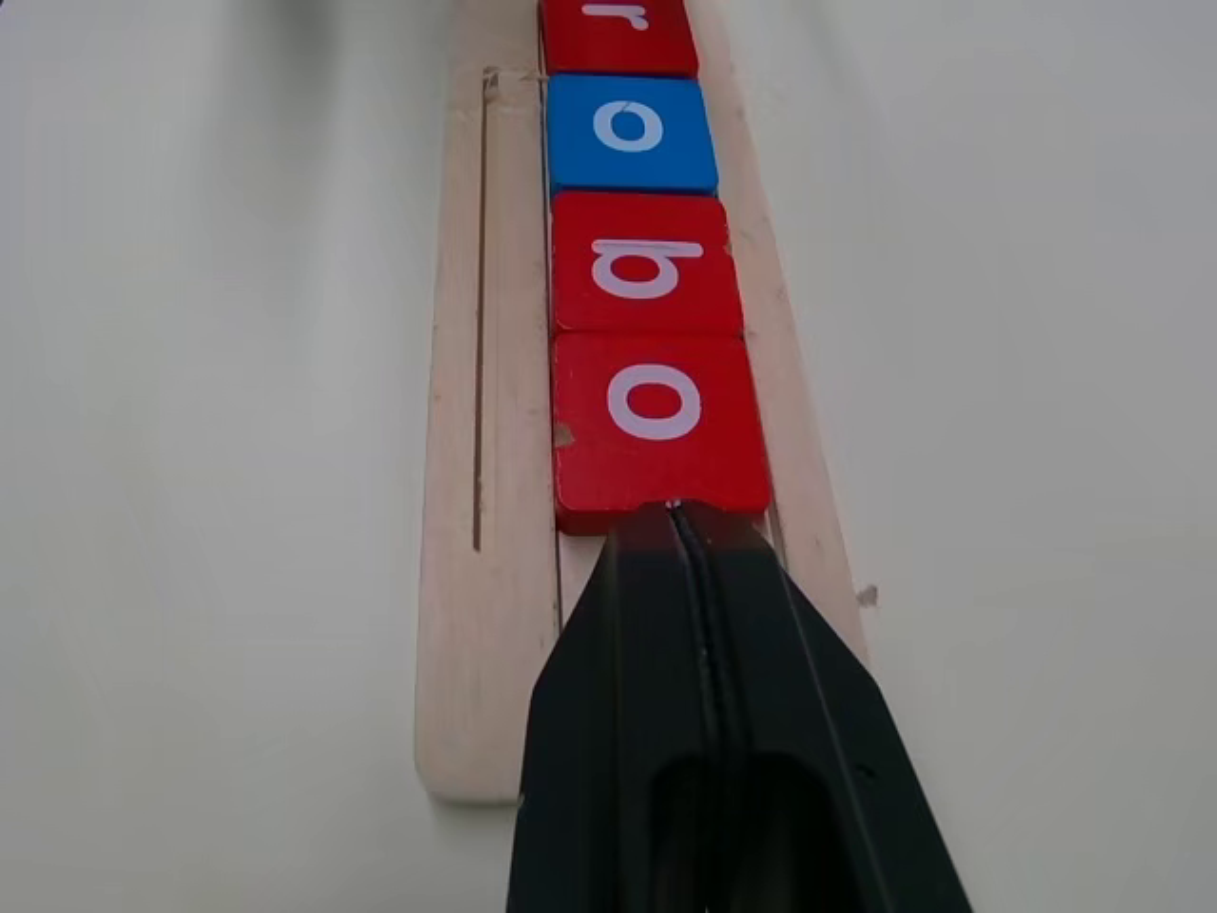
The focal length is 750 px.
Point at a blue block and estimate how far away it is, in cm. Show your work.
Pixel: (622, 134)
Opposite edges: (548, 134), (710, 134)
Apparent size = 710 − 548 = 162 px
Real size ≈ 3.2 cm
Depth = focal length × real size / apparent size = 750 × 3.2 / 162 = 14.8 cm
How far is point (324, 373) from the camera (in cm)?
12.9
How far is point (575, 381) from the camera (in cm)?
12.2
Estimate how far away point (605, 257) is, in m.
0.13
